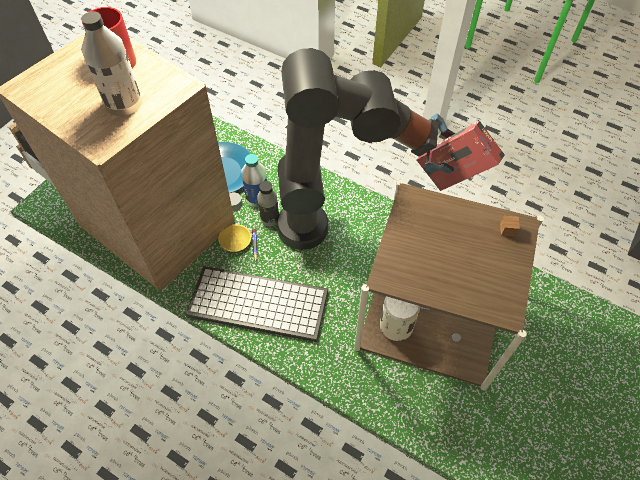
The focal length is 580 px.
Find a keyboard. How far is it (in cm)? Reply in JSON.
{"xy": [258, 303], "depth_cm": 130.0}
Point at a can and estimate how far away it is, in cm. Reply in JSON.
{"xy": [398, 319], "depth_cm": 116.9}
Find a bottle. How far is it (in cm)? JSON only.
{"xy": [268, 204], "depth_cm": 135.9}
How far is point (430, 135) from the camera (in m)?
1.19
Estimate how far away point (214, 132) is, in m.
1.17
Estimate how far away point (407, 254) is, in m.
1.06
